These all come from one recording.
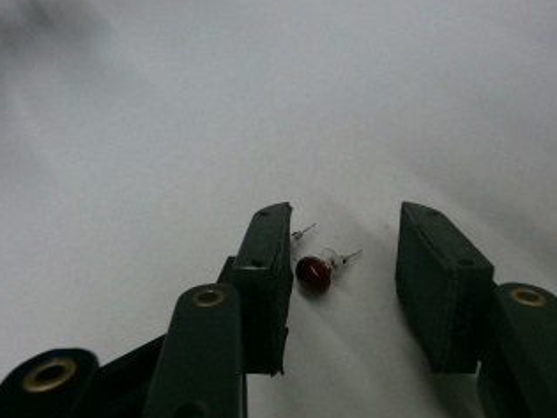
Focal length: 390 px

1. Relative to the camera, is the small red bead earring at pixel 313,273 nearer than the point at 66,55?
Yep
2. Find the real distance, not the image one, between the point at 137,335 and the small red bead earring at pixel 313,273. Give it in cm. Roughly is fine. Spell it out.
Six centimetres
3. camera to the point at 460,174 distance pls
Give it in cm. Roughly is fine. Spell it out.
Twelve centimetres
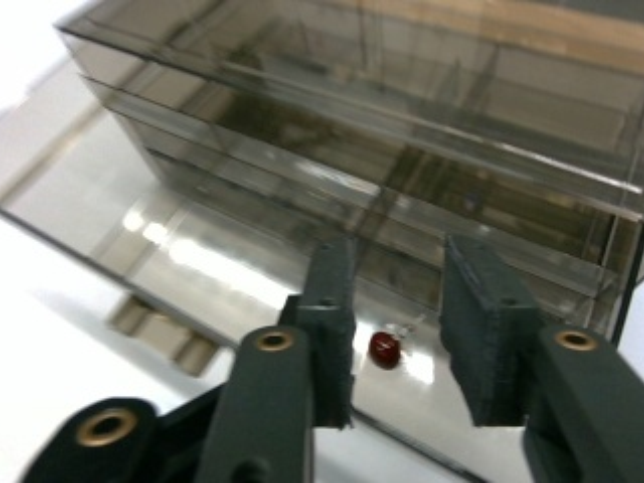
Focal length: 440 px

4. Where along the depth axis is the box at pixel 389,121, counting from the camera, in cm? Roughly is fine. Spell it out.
Thirteen centimetres
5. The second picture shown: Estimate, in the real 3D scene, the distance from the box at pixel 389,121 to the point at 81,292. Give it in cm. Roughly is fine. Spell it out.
Twenty centimetres
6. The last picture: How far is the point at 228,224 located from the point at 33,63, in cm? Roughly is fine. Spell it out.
Twenty-five centimetres
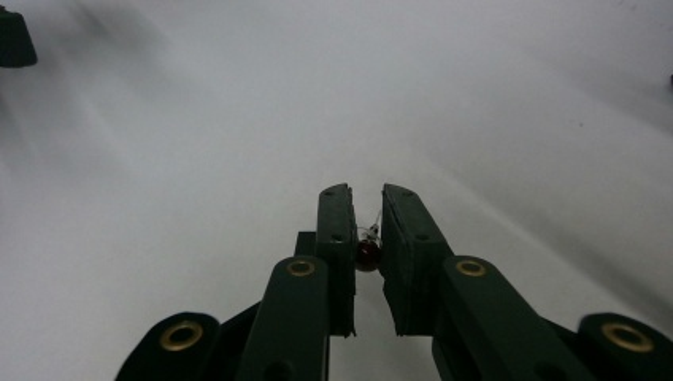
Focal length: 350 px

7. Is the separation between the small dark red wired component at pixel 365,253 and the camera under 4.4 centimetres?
Nope
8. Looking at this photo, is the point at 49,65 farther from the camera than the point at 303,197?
Yep
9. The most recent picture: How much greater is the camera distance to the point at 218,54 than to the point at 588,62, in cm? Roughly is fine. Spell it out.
Four centimetres
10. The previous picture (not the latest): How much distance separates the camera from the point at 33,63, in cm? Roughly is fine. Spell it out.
Thirty-seven centimetres
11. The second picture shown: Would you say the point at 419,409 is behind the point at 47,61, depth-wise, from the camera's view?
Nope
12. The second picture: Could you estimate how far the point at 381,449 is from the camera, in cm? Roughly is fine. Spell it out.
Eighteen centimetres
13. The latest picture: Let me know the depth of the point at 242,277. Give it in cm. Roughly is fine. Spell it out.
Thirteen centimetres
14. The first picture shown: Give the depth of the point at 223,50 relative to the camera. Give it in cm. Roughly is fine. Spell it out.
Eighteen centimetres
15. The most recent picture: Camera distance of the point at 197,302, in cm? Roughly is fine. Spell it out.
Thirteen centimetres
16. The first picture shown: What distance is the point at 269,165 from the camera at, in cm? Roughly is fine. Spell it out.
Fourteen centimetres
